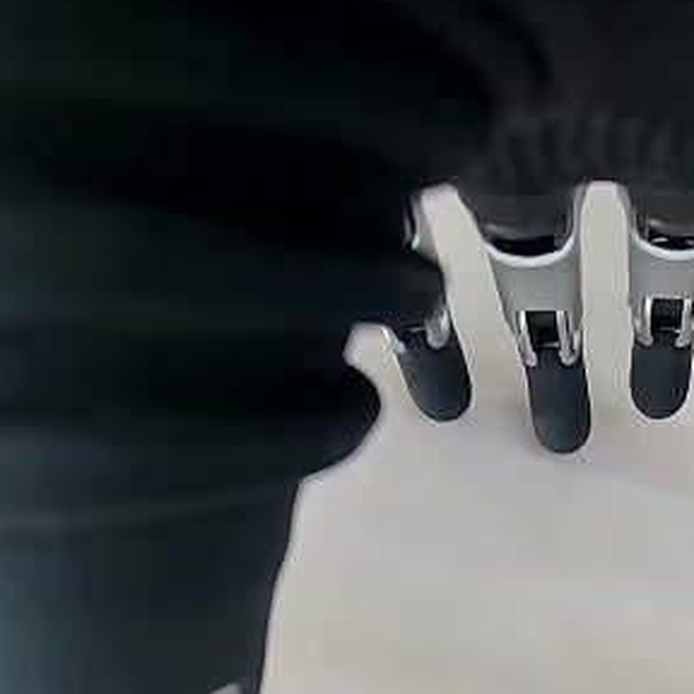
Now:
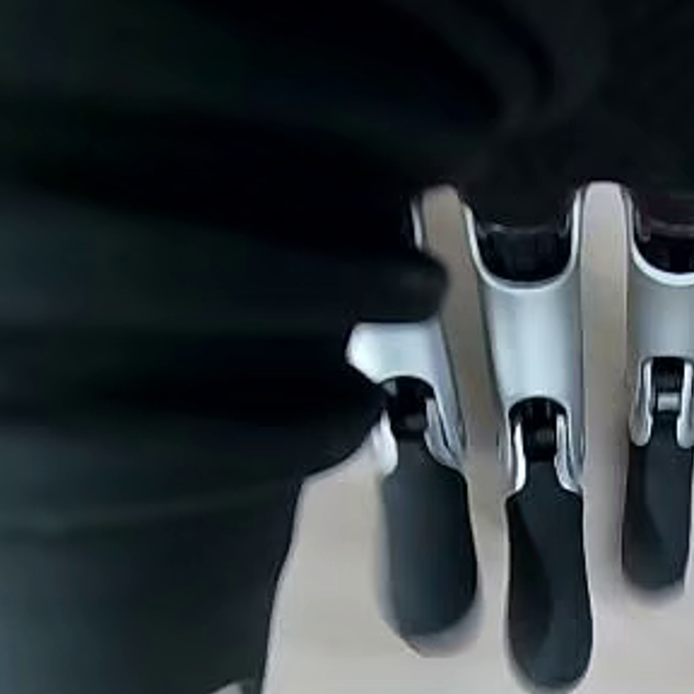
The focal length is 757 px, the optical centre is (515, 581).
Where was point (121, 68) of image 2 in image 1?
on the gripper
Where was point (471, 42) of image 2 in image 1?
on the gripper
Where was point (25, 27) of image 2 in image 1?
on the gripper
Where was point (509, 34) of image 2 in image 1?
on the gripper
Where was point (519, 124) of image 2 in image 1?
on the gripper
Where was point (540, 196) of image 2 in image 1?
on the gripper
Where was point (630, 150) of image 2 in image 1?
on the gripper
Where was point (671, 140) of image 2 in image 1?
on the gripper
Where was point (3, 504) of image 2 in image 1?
on the gripper
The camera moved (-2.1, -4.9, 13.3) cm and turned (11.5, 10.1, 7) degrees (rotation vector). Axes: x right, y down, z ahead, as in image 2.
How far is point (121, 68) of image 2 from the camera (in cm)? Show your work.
Same point in image 1: it moves with the camera, so can't triangulate
Estimated depth ≈ 4.3 cm
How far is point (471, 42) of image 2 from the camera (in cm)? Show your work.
Same point in image 1: it moves with the camera, so can't triangulate
Estimated depth ≈ 5.7 cm
